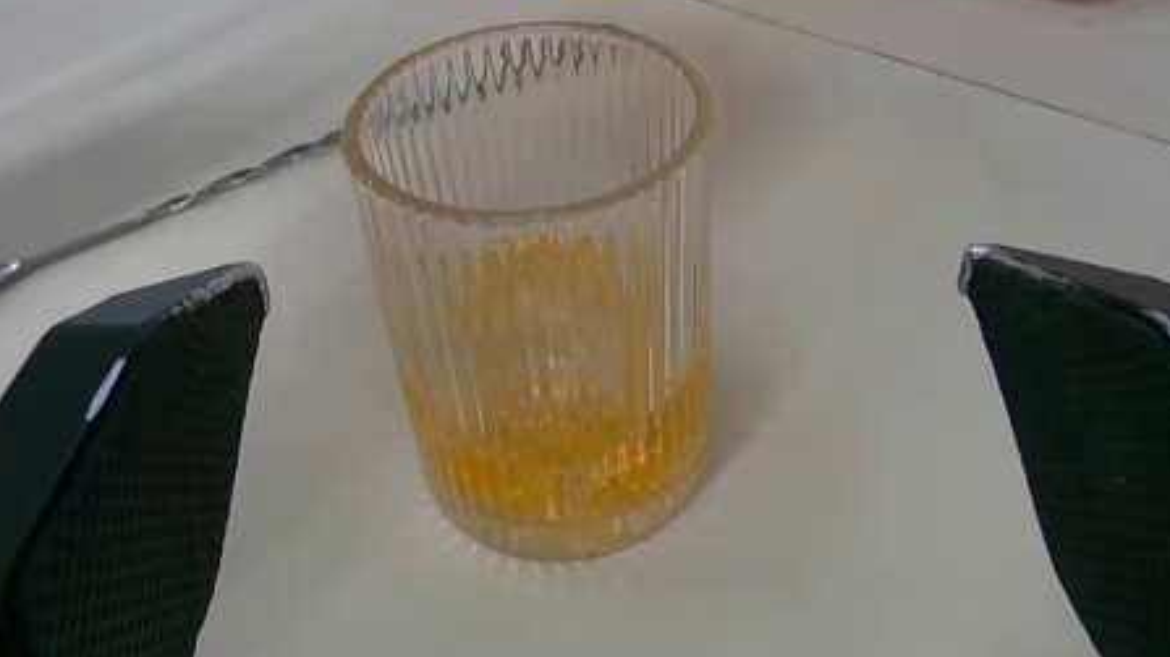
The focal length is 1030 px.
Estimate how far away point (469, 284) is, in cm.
17.4
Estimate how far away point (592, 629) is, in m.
0.206
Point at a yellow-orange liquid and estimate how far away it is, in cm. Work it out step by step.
Pixel: (561, 438)
Endpoints: (407, 397), (705, 397)
Size in pixels = 705 − 407 = 298 px
True size ≈ 6.1 cm
Depth = focal length × true size / size in pixels = 1030 × 6.1 / 298 = 21.1 cm
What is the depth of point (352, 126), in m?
0.191
